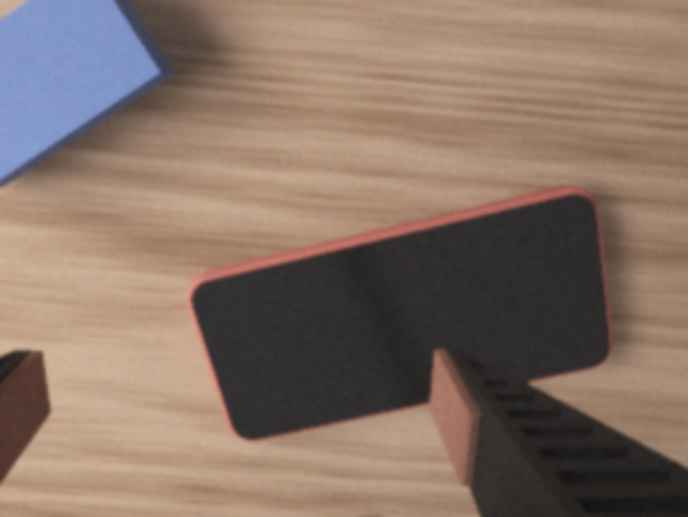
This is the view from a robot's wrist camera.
Prompt: Looking at this photo, what's the depth of the phone near (402, 305)? Use a full sentence.
Response: The distance from the camera to the phone near (402, 305) is 212 millimeters.

Prompt: Kindly provide the distance between the block near (36, 79) and the phone near (402, 305). Reply in plain English.
Response: Straight-line distance, the block near (36, 79) to the phone near (402, 305): 147 millimeters.

Prompt: Given 400 millimeters, is the block near (36, 79) nearer the camera than that?
Response: yes

Prompt: What is the depth value of the surface at (618, 134)? Use a full sentence.
Response: The surface at (618, 134) sits 206 millimeters from the camera.

Prompt: Relative to the surface at (583, 1), how far back does the surface at (73, 421) sit? Use a full sentence.
Response: The surface at (73, 421) sits deeper in the scene than the surface at (583, 1), by 36 millimeters.

Prompt: Along the viewing direction, how far away is the surface at (147, 338)? Use a full sentence.
Response: Measured from the camera, the surface at (147, 338) is 217 millimeters away.

Prompt: Let me know the depth of the surface at (259, 182). Use a full sentence.
Response: Looking through the camera, the surface at (259, 182) is about 201 millimeters away.

